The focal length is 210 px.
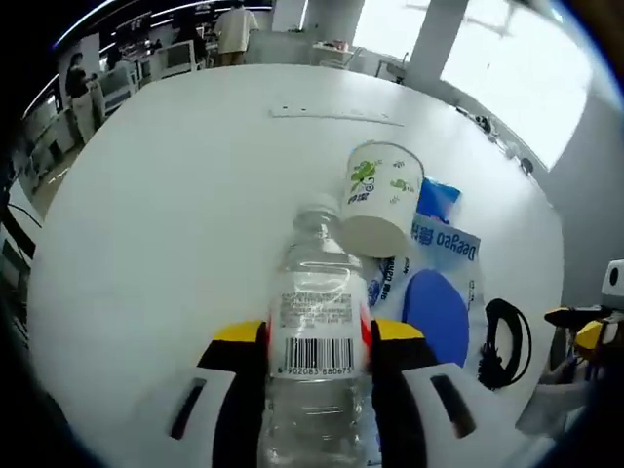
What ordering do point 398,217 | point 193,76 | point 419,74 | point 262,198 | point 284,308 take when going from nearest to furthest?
point 284,308 < point 398,217 < point 262,198 < point 193,76 < point 419,74

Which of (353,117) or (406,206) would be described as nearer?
(406,206)

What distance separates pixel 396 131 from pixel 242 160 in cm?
30.8

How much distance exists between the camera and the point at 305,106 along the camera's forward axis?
1.119 ft

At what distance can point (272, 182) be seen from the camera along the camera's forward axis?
7.97 inches

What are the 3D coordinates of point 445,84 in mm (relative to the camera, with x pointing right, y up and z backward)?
(1607, 1870, -1722)

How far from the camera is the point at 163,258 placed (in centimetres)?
13.2

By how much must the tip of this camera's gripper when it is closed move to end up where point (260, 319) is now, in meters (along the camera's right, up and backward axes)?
(-0.036, -0.009, -0.002)

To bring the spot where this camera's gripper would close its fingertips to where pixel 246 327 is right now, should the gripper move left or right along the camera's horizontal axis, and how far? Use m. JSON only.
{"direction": "left", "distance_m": 0.034}

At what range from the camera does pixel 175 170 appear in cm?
19.0

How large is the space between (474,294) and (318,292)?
0.167m

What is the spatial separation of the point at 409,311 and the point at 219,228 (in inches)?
6.56

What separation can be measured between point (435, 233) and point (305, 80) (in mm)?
557

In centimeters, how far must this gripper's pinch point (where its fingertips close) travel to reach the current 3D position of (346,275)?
4.1

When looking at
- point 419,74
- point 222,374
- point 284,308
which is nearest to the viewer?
point 222,374

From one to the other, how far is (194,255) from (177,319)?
5.3cm

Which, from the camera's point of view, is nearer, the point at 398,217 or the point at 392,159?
the point at 398,217

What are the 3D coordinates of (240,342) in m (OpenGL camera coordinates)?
(-0.036, -0.051, -0.080)

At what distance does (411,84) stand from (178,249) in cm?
320.2

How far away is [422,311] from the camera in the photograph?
0.450 feet

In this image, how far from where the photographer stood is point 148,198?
16.1cm

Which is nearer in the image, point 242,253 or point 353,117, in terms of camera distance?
point 242,253

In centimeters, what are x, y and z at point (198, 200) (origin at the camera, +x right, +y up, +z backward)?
(-11.5, 3.0, -17.2)

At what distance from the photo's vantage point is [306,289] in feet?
0.302

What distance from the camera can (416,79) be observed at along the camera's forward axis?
6.606 feet

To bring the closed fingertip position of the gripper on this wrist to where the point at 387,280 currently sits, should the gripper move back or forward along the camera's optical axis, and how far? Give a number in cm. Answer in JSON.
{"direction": "forward", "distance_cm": 2.6}

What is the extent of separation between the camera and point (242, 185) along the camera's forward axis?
193 mm
